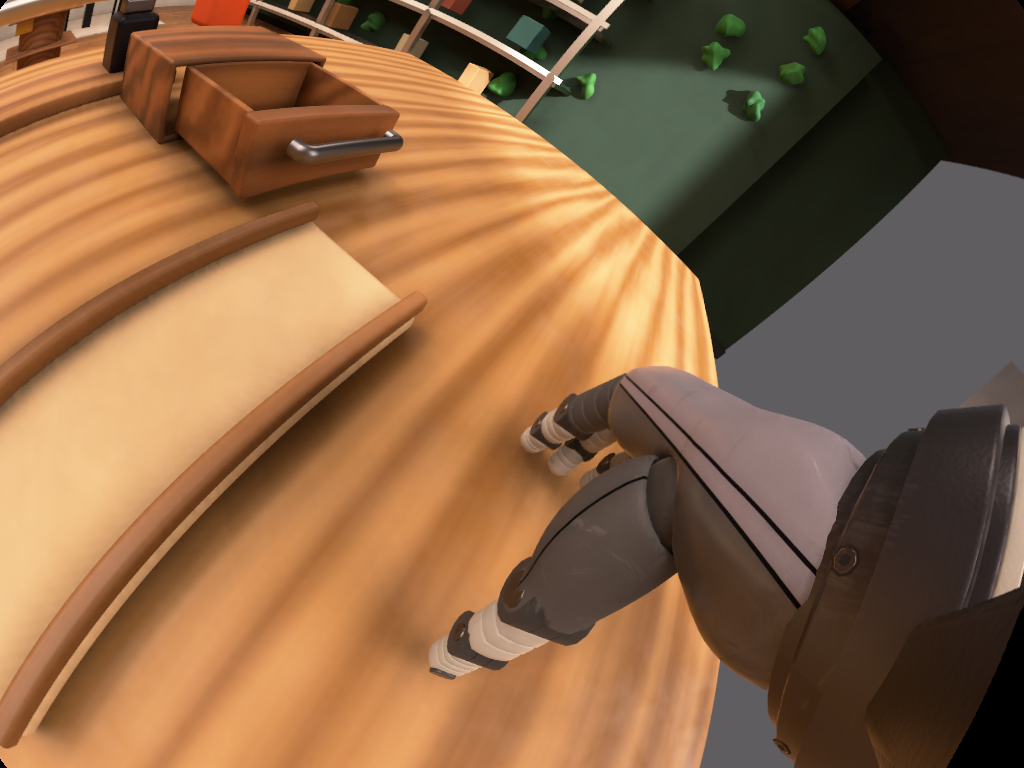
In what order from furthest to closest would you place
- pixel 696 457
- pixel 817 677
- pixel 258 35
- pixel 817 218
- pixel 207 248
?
pixel 817 218 > pixel 258 35 > pixel 207 248 > pixel 696 457 > pixel 817 677

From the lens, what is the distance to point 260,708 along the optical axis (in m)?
0.075

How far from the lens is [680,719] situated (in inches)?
6.14

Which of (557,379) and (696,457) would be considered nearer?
(696,457)

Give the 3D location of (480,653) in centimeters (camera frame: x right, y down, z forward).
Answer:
(-1.0, 8.1, 9.6)

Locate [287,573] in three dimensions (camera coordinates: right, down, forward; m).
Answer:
(-0.082, 0.069, 0.111)

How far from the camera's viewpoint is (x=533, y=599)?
0.082m

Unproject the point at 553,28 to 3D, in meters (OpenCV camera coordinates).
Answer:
(0.302, -2.591, 1.924)

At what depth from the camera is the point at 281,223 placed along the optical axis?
16.7 cm

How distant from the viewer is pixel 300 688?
8.8 cm

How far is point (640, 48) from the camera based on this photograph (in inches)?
71.92

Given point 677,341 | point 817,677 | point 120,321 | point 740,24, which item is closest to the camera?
point 817,677

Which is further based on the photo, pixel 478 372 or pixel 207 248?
pixel 478 372

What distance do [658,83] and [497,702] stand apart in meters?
3.047

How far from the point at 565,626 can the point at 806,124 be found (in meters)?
3.171

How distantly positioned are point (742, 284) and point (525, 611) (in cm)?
360.4

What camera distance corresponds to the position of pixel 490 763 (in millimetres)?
102

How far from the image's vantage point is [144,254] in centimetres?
12.8

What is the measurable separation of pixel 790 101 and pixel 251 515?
3.203 m

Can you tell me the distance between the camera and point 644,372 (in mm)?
112

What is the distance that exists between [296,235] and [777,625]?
0.244m

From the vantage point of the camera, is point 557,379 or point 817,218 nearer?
point 557,379

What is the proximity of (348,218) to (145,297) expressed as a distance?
157 millimetres
